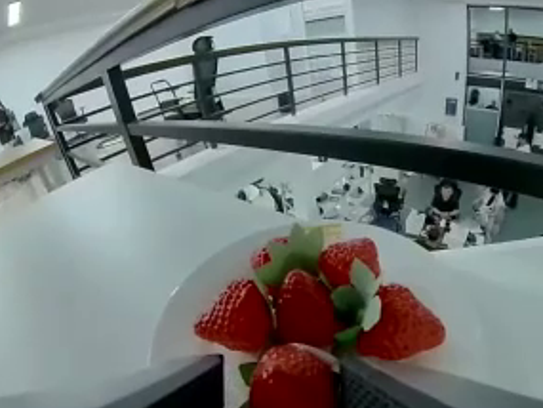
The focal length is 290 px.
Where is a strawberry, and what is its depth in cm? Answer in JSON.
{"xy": [235, 323], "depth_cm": 12.4}
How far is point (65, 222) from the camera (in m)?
0.309
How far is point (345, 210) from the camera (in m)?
5.050
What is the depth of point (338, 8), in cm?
432.0
